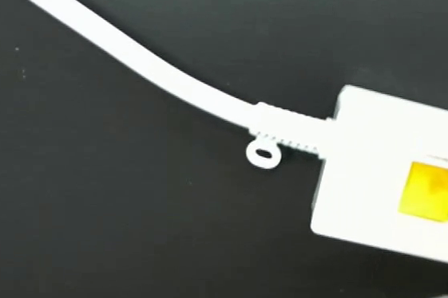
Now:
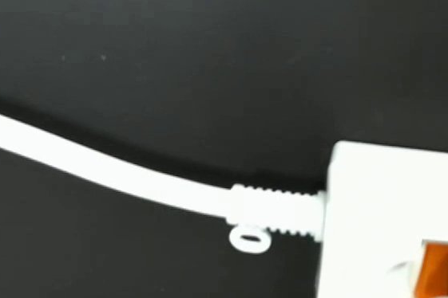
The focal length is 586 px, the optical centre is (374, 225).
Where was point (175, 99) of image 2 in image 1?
[228, 10]
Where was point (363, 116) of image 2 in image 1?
[383, 52]
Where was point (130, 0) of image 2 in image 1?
out of view
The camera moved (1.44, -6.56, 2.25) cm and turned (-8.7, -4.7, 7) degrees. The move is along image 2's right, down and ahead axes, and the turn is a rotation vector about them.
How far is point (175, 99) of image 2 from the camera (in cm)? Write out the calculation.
Match in image 1: (228, 10)
Lens distortion: small
Corrected for the turn = (228, 10) rotated by (8.7, 4.7, -7) degrees = (238, -74)
Disparity in y = -74 - 99 = -173 px
Pixels from centre = -74 - 225 = -299 px
Depth = (focal length * move down - pixels from centre * move ahead) / disparity = (586 * (-6.56) - (-299) * 2.25) / (-173) = (-3844.16 - (-672.75)) / (-173) = -3171.41 / (-173) = 18.3 cm
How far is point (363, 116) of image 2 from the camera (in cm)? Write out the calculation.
Match in image 1: (383, 52)
Lens distortion: small
Corrected for the turn = (383, 52) rotated by (8.7, 4.7, -7) degrees = (405, -54)
Disparity in y = -54 - 116 = -170 px
Pixels from centre = -54 - 225 = -279 px
Depth = (focal length * move down - pixels from centre * move ahead) / disparity = (586 * (-6.56) - (-279) * 2.25) / (-170) = (-3844.16 - (-627.75)) / (-170) = -3216.41 / (-170) = 18.9 cm
